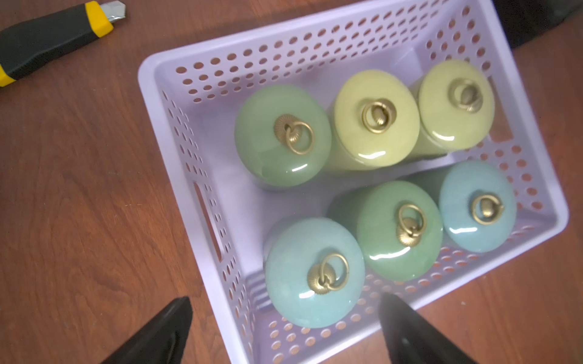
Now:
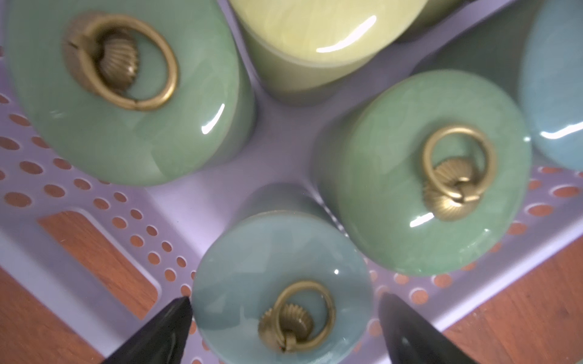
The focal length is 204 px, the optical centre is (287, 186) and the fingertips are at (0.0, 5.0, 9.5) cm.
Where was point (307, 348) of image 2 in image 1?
[334, 290]
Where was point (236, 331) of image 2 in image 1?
[296, 272]
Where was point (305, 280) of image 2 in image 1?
[337, 253]
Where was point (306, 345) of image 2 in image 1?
[333, 288]
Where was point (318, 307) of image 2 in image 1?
[340, 269]
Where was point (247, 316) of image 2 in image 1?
[301, 268]
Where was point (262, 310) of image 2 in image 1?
[312, 263]
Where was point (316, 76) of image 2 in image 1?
[354, 165]
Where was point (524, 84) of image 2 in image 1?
[441, 201]
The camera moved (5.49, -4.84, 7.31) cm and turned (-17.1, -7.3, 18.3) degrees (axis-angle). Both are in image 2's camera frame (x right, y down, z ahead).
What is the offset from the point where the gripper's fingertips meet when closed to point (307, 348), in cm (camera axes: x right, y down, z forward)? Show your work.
Same point in image 1: (334, 290)
Lens distortion: small
With the camera's turn undone = (334, 290) rotated by (17.1, 7.3, -18.3) degrees = (377, 203)
Parallax in y = 203 - 348 = -145 px
Pixels from centre = 203 - 186 = 17 px
Depth = (focal length * move down - pixels from centre * move ahead) / parallax = (204 * (-4.84) - 17 * 7.31) / (-145) = (-987.36 - 124.27) / (-145) = -1111.63 / (-145) = 7.7 cm
Right of the camera ≈ 0.8 cm
Down from the camera ≈ 5.7 cm
From the fingertips = (right, down, depth) - fingertips = (0.8, 5.7, 7.7) - (0.0, 5.0, 9.5) = (0.8, 0.7, -1.8) cm
Between the fingers? yes
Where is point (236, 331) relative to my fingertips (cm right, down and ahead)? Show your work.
Same point in image 1: (296, 272)
Lens distortion: small
With the camera's turn undone = (296, 272) rotated by (17.1, 7.3, -18.3) degrees = (336, 198)
Parallax in y = 198 - 331 = -133 px
Pixels from centre = 198 - 186 = 12 px
Depth = (focal length * move down - pixels from centre * move ahead) / parallax = (204 * (-4.84) - 12 * 7.31) / (-133) = (-987.36 - 87.72) / (-133) = -1075.08 / (-133) = 8.1 cm
Right of the camera ≈ -2.0 cm
Down from the camera ≈ 5.4 cm
From the fingertips = (right, down, depth) - fingertips = (-2.0, 5.4, 8.1) - (0.0, 5.0, 9.5) = (-2.0, 0.4, -1.4) cm
Between the fingers? maybe
